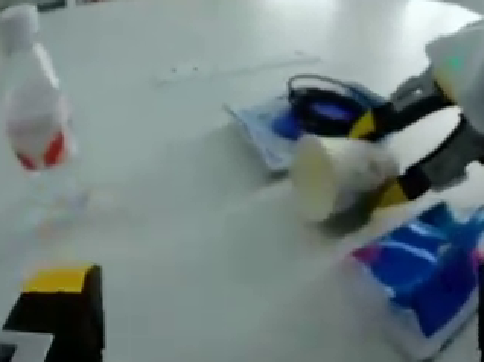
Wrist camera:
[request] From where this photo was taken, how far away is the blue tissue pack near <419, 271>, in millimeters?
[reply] about 212 mm
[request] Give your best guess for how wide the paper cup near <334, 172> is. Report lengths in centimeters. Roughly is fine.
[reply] about 8 cm
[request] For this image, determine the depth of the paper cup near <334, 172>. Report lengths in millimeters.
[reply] about 238 mm
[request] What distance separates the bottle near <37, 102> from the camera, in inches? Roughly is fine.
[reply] about 7 in
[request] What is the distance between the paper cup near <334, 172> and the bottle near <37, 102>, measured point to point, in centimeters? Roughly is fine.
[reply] about 22 cm
